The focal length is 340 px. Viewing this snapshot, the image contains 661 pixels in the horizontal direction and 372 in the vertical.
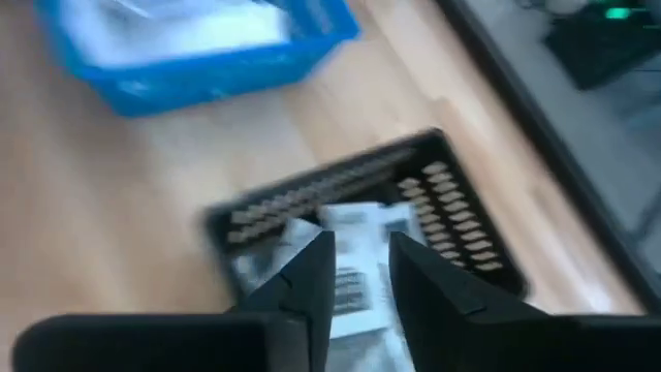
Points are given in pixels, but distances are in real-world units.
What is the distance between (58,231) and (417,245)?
168 millimetres

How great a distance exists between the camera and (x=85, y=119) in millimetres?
181

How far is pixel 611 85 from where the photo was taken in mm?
1500

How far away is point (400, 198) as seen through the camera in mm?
239

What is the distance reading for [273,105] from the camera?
232mm

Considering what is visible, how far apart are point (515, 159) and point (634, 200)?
1416mm

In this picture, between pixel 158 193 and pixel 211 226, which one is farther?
pixel 158 193

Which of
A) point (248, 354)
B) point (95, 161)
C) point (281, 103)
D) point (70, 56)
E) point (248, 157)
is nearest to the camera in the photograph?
point (248, 354)

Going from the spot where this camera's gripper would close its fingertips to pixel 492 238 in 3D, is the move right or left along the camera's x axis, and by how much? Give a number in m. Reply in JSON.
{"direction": "right", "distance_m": 0.086}

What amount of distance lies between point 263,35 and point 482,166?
21.0cm

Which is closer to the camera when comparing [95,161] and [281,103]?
[95,161]

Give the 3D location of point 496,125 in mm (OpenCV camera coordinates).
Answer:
(160, -60, 324)

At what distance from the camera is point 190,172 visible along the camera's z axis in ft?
0.634

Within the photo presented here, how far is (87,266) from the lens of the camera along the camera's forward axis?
0.158m

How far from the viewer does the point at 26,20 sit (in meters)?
0.188

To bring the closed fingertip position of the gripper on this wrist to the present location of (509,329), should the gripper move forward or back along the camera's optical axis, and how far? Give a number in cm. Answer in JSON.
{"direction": "back", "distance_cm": 6.2}

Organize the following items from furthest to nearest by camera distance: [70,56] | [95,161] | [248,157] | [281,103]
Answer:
[281,103], [248,157], [95,161], [70,56]

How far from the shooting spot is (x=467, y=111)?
1.032 ft

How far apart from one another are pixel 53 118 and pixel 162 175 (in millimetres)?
61

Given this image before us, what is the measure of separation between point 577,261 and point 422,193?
190mm

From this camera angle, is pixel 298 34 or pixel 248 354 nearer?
pixel 248 354

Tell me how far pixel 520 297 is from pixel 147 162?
0.225m

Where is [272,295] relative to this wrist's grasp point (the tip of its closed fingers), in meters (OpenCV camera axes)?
(-0.022, 0.002, -0.044)

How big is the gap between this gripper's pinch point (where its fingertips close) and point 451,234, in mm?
123

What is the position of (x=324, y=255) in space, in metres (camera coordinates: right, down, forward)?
(-0.002, 0.017, 0.085)

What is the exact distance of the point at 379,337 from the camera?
196 millimetres

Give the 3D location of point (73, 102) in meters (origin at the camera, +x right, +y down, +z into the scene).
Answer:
(-0.141, -0.046, 0.182)
